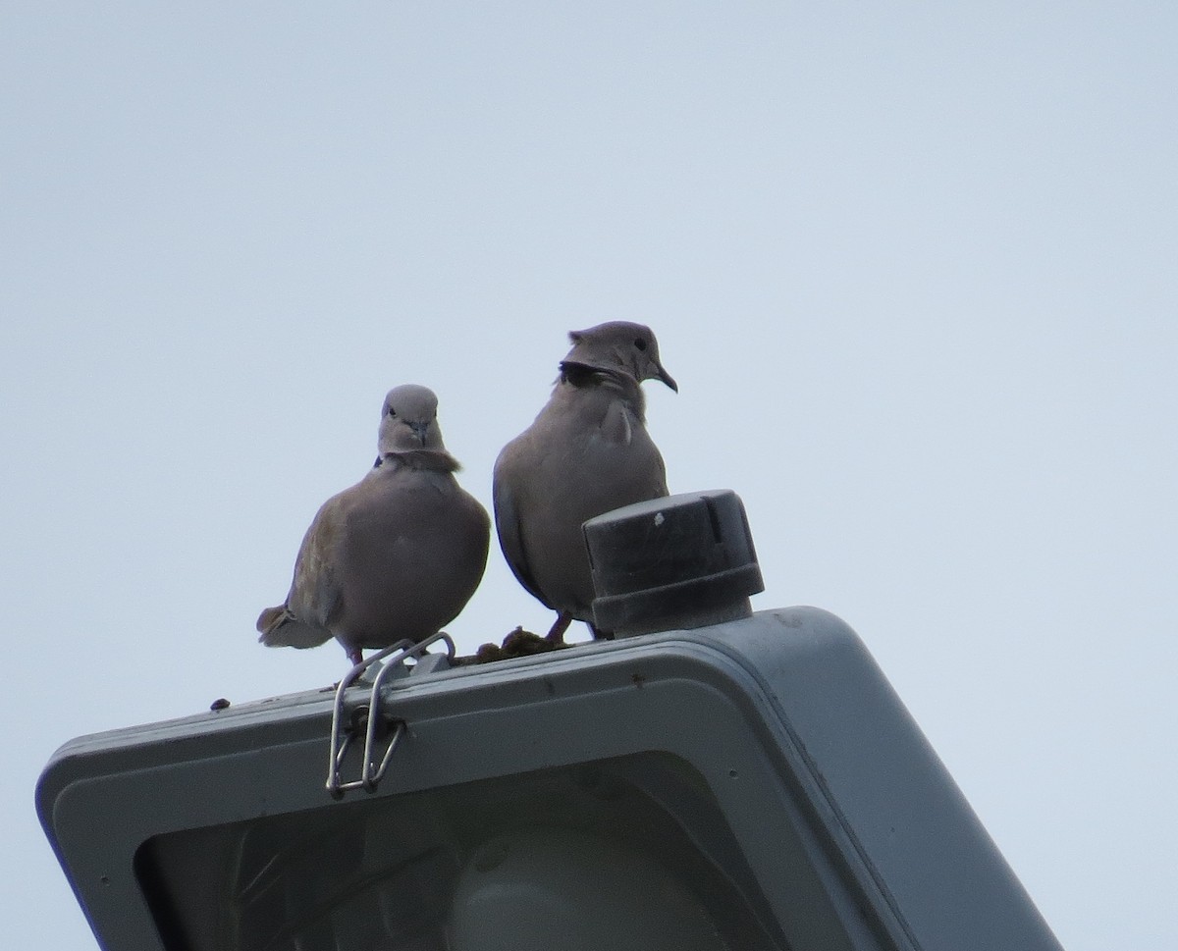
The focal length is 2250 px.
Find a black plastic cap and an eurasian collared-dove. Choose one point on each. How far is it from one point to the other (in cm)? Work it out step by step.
Black plastic cap: pixel (672, 564), depth ≈ 118.8 cm
Eurasian collared-dove: pixel (578, 466), depth ≈ 156.5 cm
Difference across the image ≈ 7.4 cm
Depth difference = 156.5 − 118.8 = 37.7 cm
Distance = √(difference across the image² + depth difference²) = √(7.4² + 37.7²) = 38.4 cm
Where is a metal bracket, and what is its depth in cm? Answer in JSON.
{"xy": [371, 718], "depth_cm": 113.8}
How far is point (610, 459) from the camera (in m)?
1.566
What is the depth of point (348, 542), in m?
1.513
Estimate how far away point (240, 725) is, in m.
1.169
